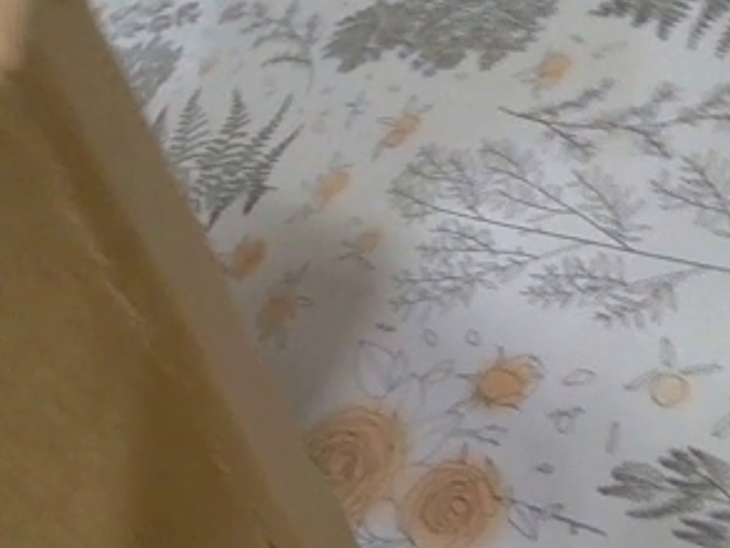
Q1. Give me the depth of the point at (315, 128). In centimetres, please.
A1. 41.1

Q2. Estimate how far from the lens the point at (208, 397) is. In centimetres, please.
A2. 10.1

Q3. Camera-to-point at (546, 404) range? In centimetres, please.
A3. 26.3

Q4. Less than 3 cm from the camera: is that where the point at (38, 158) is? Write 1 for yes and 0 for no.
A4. 0

